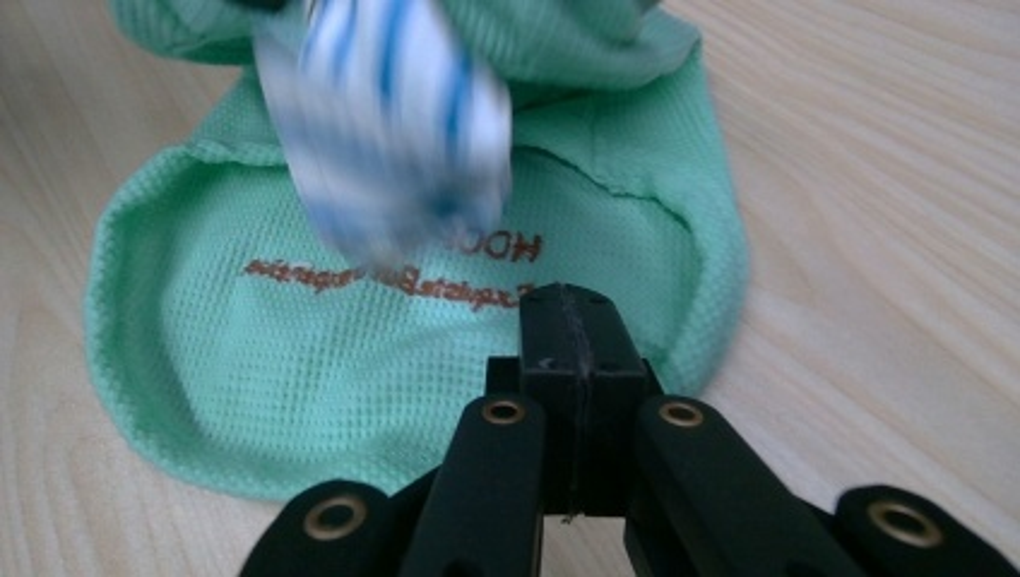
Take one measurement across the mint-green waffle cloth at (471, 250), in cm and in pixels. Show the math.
Actual span ≈ 17.9 cm
Edges: (95, 250), (744, 250)
Span in the image = 744 - 95 = 649 px
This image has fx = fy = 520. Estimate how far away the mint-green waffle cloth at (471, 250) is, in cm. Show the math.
Depth = focal length × actual span / span in the image = 520 × 17.9 / 649 = 14.3 cm
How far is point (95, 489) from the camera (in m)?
0.129
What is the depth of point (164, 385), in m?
0.138
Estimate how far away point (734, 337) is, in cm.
12.9
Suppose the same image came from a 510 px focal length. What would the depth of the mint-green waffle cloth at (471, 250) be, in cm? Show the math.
Depth = focal length × actual span / span in the image = 510 × 17.9 / 649 = 14.1 cm
